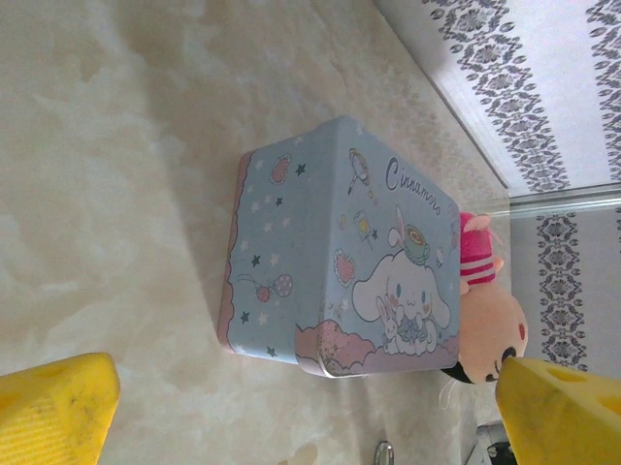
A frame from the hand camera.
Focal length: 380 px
<question>I want the one farther from the camera, the pink plush toy seen at (490, 320) or the point at (345, 325).
[A] the point at (345, 325) [B] the pink plush toy seen at (490, 320)</question>
<answer>B</answer>
<question>I need the depth offset of the point at (601, 50) relative to the point at (116, 145), please.
[A] 25.9cm [B] 16.7cm [C] 62.3cm [D] 40.2cm</question>
<answer>A</answer>
<question>which is deeper the pale-blue cartoon tin seen at (340, 252) or the point at (465, 131)
[A] the point at (465, 131) [B] the pale-blue cartoon tin seen at (340, 252)</question>
<answer>A</answer>
<question>Is the point at (327, 421) set back farther from the camera than the point at (260, 251)?
[A] Yes [B] No</question>
<answer>A</answer>
<question>Tell me the distance from the viewpoint to the point at (612, 325).
[A] 145.8cm [B] 674.3cm [C] 67.8cm [D] 313.6cm</question>
<answer>C</answer>
